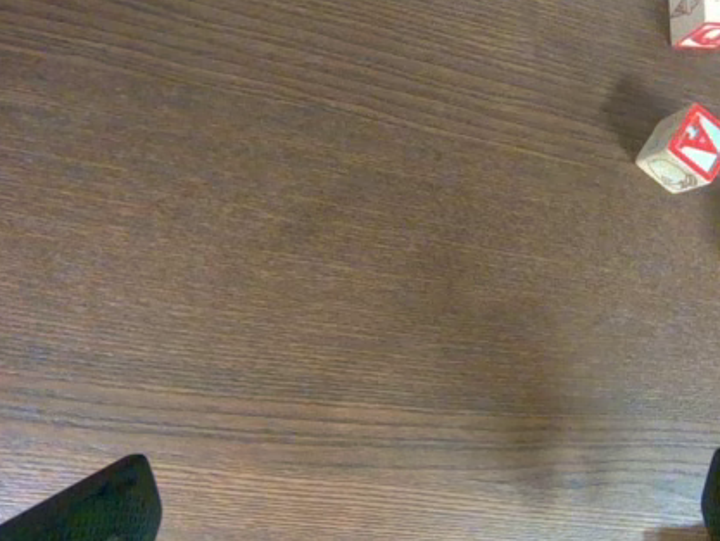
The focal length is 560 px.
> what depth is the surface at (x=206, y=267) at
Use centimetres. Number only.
27.5
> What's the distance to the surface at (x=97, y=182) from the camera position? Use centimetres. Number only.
27.5
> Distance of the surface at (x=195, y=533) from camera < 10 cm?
No.
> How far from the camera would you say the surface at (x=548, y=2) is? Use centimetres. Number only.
29.2
